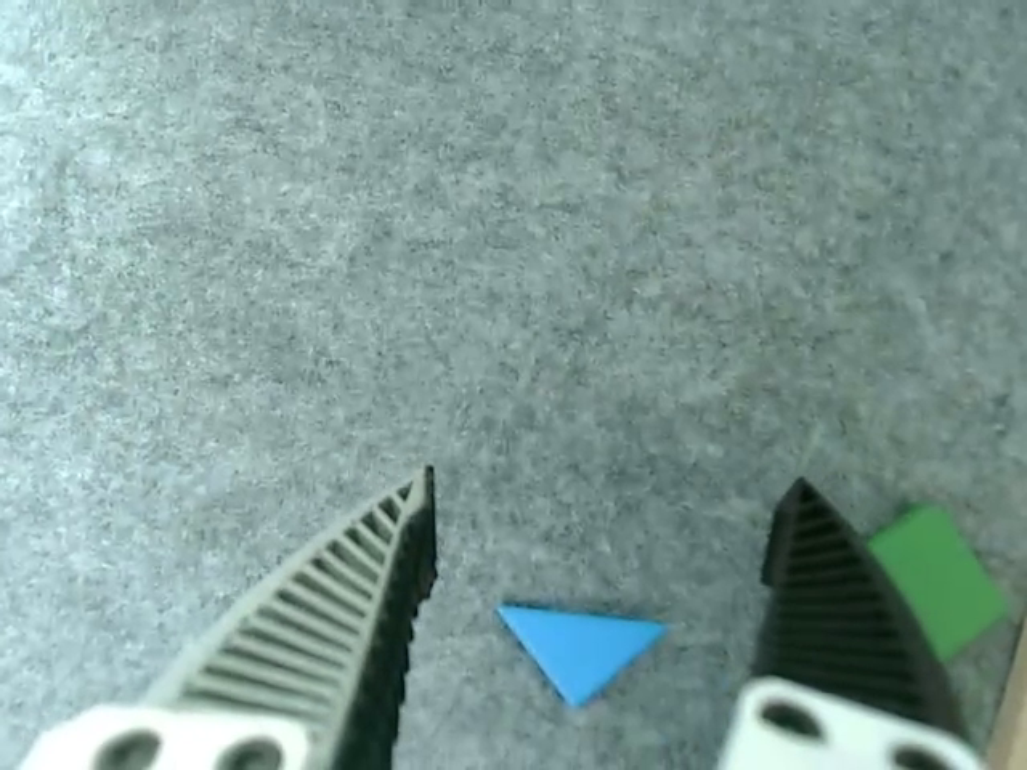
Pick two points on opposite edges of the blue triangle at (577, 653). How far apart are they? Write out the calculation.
True span ≈ 2.1 cm
Opposite edges: (571, 705), (582, 614)
Apparent span = √((582 - 571)² + (705 - 614)²) = 92 px
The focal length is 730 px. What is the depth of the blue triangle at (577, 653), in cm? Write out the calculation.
Distance from the camera = focal length · true span / apparent span = 730 · 2.1 / 92 = 16.7 cm
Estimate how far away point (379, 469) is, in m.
0.189
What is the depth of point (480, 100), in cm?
19.1
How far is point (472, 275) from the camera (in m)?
0.190
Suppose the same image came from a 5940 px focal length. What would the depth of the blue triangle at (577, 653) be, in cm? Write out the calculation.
Distance from the camera = focal length · true span / apparent span = 5940 · 2.1 / 92 = 135.6 cm
